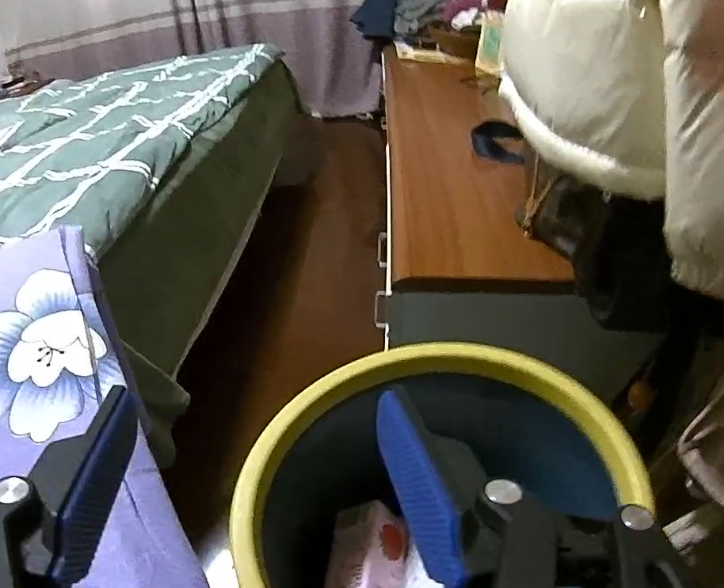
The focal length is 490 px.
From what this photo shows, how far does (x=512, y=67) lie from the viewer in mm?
395

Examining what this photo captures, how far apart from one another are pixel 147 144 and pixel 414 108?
648mm

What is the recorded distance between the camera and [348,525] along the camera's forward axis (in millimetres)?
325

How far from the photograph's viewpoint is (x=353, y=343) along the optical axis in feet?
4.518

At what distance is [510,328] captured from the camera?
61.6cm

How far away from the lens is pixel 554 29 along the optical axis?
0.281m

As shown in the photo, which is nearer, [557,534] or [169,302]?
[557,534]

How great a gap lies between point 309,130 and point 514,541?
2517 mm

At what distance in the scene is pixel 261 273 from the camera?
163.5 cm

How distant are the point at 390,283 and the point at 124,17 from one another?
287.6cm

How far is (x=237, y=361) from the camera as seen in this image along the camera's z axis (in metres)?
1.302

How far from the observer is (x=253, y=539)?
8.45 inches

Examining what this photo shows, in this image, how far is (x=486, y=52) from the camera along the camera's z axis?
1.430 metres

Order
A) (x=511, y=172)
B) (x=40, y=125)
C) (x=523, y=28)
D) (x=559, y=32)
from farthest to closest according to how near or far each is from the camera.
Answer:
(x=40, y=125), (x=511, y=172), (x=523, y=28), (x=559, y=32)

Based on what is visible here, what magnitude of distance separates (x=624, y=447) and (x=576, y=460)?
0.040m

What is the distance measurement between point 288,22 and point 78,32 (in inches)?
55.80

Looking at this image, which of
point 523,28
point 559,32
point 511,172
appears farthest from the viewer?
point 511,172

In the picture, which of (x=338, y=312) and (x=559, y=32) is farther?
(x=338, y=312)

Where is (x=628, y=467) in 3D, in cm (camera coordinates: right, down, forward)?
(16.2, 10.0, 24.3)

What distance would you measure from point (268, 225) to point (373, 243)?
1.421 feet

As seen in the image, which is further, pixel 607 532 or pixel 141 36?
pixel 141 36

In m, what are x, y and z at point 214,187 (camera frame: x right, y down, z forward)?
(-0.360, -0.264, 1.144)

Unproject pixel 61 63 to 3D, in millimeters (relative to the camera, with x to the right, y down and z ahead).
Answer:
(-1939, -1569, 2531)
